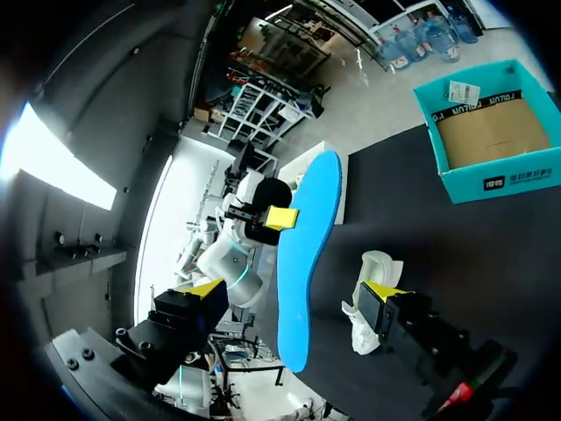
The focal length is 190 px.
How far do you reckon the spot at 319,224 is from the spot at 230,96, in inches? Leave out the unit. 150.8
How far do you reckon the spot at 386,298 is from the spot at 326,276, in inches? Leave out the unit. 24.0
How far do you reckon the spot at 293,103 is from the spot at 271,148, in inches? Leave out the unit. 71.7
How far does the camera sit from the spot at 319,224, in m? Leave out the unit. 0.165
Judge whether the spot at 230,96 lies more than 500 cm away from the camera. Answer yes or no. No.
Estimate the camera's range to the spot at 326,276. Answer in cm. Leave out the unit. 65.3
